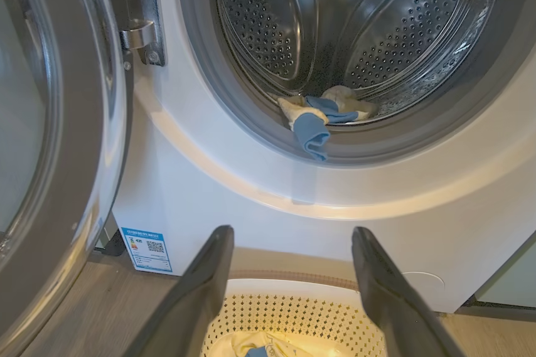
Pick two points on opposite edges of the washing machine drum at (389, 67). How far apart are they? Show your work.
Actual size ≈ 30.8 cm
Endpoints: (201, 67), (518, 67)
Size in the image = 518 - 201 = 317 px
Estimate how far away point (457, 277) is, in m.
0.473
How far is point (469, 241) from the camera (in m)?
0.419
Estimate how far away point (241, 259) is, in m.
0.485
